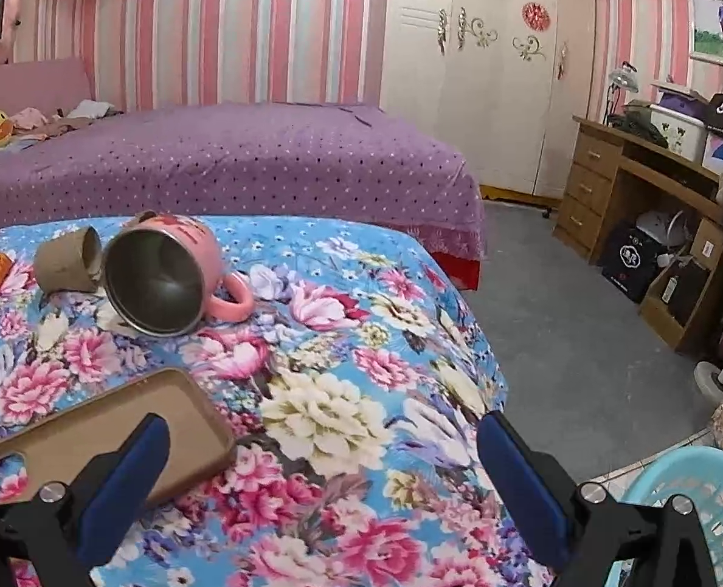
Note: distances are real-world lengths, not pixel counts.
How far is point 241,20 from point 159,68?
716 mm

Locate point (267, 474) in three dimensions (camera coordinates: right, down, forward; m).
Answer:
(-0.042, 0.084, 0.155)

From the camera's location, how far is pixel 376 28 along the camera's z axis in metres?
2.16

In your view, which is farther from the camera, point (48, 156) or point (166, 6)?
point (166, 6)

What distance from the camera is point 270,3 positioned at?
2047 millimetres

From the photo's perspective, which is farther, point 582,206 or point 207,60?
point 207,60

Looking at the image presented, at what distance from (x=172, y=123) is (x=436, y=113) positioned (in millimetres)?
1550

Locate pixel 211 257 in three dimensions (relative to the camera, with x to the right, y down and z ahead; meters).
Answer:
(-0.098, -0.024, 0.233)

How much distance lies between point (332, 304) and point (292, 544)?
0.17 metres

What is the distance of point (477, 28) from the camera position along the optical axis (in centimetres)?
183.3

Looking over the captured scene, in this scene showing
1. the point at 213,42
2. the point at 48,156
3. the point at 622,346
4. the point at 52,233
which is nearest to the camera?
the point at 52,233

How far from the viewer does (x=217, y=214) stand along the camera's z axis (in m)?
0.88

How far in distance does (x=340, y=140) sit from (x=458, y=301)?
732mm

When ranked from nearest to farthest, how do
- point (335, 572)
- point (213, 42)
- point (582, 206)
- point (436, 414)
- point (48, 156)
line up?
point (335, 572) → point (436, 414) → point (48, 156) → point (582, 206) → point (213, 42)

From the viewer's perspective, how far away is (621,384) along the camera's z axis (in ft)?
3.20

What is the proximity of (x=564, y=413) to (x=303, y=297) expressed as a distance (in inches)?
35.35

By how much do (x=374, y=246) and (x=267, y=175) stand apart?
610 mm

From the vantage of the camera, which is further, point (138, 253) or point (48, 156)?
point (48, 156)

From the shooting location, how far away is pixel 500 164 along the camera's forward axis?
233.9 cm

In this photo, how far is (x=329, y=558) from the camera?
12.4 cm

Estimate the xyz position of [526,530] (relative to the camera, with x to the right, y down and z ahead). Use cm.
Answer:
(4.2, 5.7, 7.2)

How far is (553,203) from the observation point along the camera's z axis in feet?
8.21

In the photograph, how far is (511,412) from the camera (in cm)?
85.8
